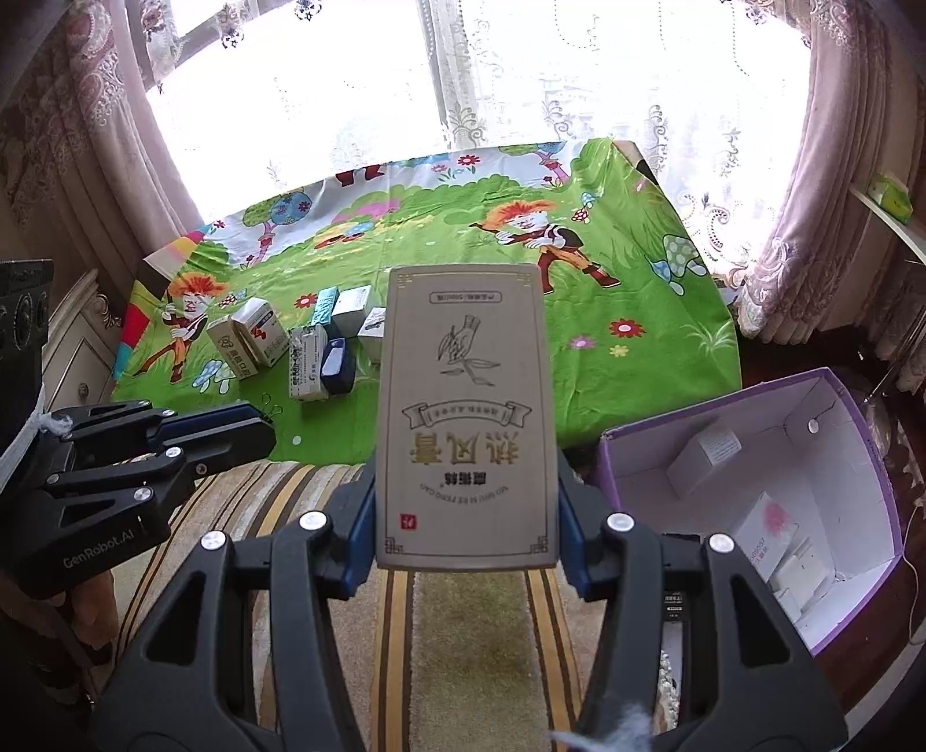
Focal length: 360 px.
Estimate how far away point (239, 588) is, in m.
0.057
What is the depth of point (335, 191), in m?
0.658
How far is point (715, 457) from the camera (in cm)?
24.5
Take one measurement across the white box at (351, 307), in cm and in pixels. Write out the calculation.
Actual span: about 5.8 cm
Edge pixels: (338, 330), (365, 285)
Apparent span = sqrt((365 - 338)^2 + (330 - 285)^2) = 52 px
